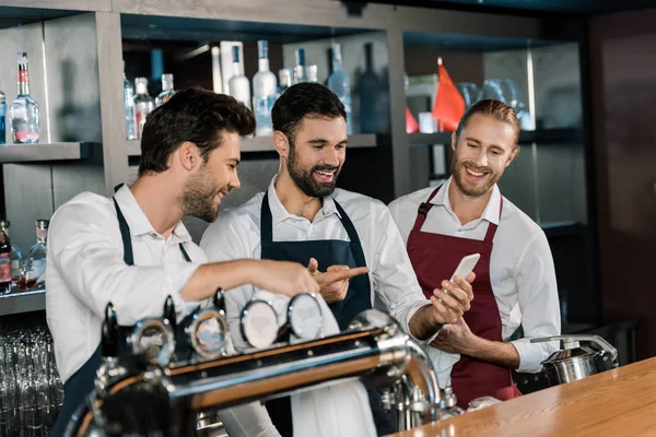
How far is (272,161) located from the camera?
3729 mm

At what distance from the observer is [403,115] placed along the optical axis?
3.62m

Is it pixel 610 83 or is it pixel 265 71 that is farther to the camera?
pixel 610 83

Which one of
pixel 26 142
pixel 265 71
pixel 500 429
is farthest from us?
pixel 265 71

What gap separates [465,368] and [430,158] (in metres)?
1.73

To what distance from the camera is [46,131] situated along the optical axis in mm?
3045

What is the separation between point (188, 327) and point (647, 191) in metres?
3.48

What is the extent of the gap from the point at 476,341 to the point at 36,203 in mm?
1533

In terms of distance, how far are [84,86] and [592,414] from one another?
1.86 m

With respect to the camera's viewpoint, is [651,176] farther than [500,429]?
Yes

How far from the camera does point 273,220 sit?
99.6 inches

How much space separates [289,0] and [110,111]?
2.71 ft

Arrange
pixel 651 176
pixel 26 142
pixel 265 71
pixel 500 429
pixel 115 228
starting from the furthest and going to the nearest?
pixel 651 176, pixel 265 71, pixel 26 142, pixel 115 228, pixel 500 429

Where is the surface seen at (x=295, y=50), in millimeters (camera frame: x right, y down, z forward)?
(-132, -685, 3719)

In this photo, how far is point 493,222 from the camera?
2898mm

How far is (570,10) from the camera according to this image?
427 cm

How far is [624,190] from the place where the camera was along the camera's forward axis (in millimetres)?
4410

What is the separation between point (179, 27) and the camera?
10.6 feet

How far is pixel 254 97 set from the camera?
3473mm

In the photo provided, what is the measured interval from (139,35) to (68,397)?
1.75m

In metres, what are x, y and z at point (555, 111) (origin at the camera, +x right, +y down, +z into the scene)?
(1.13, -0.53, 4.50)

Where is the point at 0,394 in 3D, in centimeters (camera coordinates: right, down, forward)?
(-100, 54, 279)

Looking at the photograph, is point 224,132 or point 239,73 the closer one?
point 224,132
